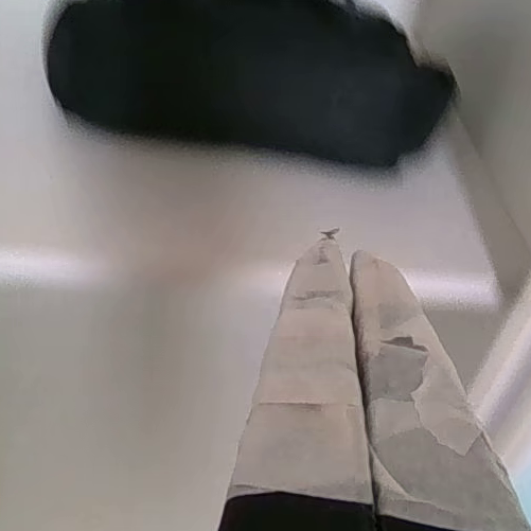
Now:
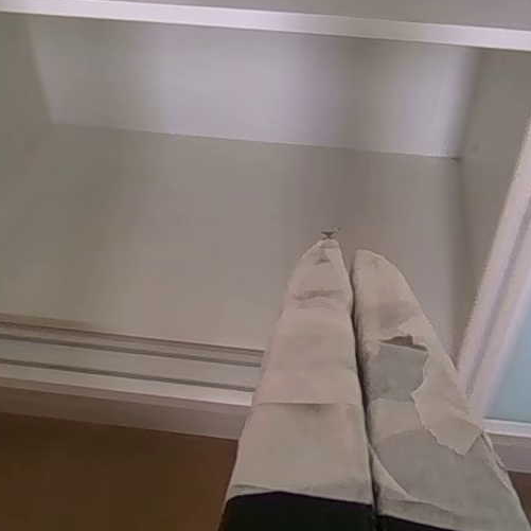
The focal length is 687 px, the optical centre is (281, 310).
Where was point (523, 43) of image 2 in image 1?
[477, 294]
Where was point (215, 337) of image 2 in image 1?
out of view
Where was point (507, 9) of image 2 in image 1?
[451, 241]
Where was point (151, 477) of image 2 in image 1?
out of view
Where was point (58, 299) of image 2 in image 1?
out of view
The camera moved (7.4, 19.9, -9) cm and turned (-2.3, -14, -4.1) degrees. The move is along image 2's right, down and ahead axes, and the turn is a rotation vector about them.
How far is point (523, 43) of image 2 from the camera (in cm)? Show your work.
In image 1: (477, 294)
Lens distortion: small
With the camera's turn undone = (477, 294) rotated by (2.3, 14, 4.1) degrees = (679, 285)
Disparity in y = 285 − 43 = 242 px
Pixels from centre = 285 − 310 = -25 px
Depth = (focal length × move down − pixels from centre × move ahead) / disparity = (687 × 19.9 − (-25) × (-9)) / 242 = (13671.3 − 225) / 242 = 13446.3 / 242 = 55.6 cm
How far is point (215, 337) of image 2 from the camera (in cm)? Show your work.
In image 1: out of view, so can't triangulate
Depth by eye ≈ 92.5 cm
